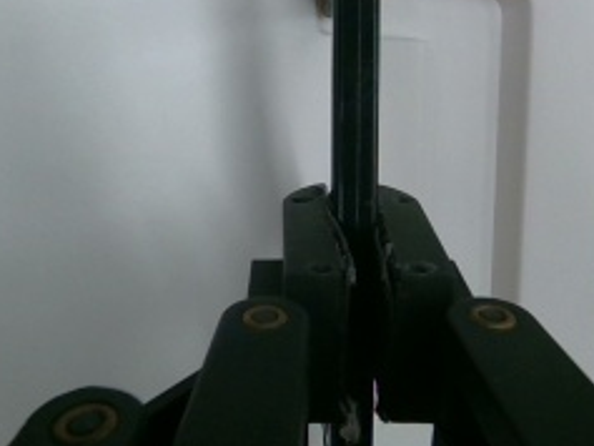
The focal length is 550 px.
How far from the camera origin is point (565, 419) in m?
0.055

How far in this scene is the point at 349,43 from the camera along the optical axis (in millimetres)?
91

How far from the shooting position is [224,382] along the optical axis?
6.2 centimetres

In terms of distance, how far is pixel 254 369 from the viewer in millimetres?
64

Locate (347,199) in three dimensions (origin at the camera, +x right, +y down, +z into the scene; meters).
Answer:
(0.009, -0.004, 0.095)

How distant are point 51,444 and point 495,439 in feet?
0.151

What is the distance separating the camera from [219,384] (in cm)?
6.1

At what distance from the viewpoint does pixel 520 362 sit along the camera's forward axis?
64 mm

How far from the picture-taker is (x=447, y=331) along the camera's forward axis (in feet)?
0.240

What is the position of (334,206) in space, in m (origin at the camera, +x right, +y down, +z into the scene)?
(0.007, -0.003, 0.099)

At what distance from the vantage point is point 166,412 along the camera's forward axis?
0.219 ft

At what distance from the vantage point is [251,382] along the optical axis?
0.062 m

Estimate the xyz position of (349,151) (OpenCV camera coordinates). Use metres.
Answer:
(0.009, -0.012, 0.093)
